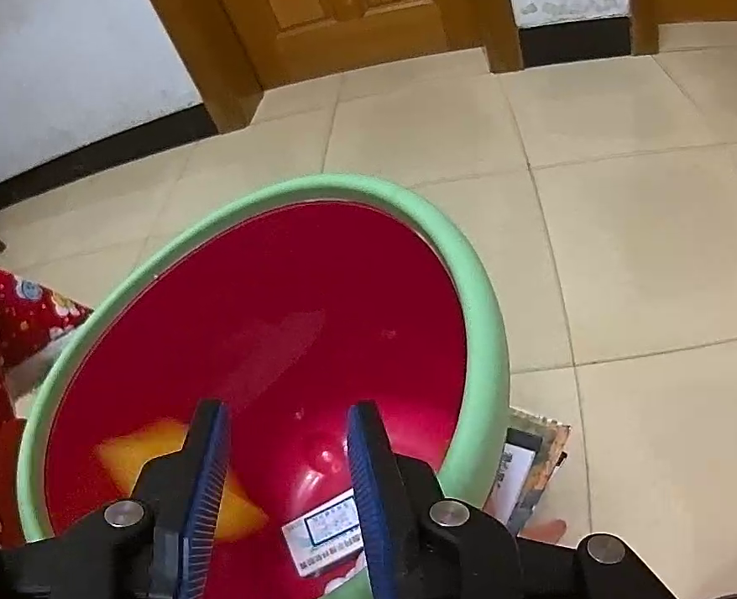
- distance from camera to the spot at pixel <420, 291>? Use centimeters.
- ~27.3 cm
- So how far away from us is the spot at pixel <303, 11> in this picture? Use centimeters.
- ~148.1 cm
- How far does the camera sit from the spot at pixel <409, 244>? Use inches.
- ~9.8 in
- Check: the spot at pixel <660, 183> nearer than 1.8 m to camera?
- yes
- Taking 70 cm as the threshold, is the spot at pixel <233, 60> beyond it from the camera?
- yes
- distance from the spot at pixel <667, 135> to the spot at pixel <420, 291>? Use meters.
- ~1.080 m
